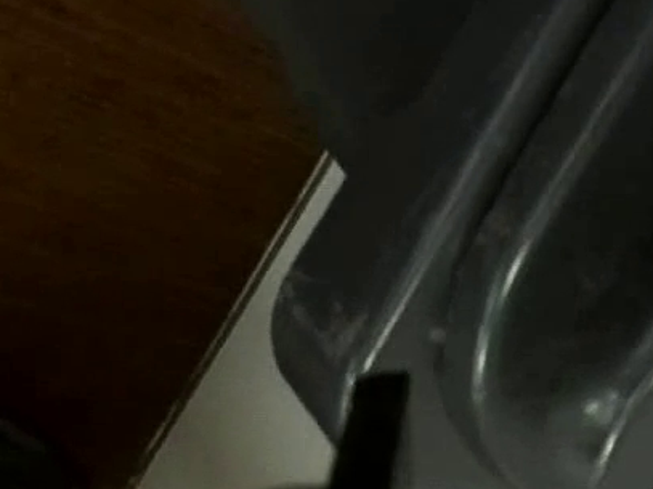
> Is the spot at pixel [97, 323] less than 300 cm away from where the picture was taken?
Yes.
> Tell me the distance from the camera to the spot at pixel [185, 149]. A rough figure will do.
About 116 cm.
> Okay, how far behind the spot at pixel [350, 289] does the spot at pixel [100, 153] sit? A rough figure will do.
About 86 cm.
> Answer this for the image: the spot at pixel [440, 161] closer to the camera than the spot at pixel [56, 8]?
Yes.
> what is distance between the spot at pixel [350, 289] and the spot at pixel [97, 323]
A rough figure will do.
About 98 cm.
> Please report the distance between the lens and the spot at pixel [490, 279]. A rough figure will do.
About 26 cm.
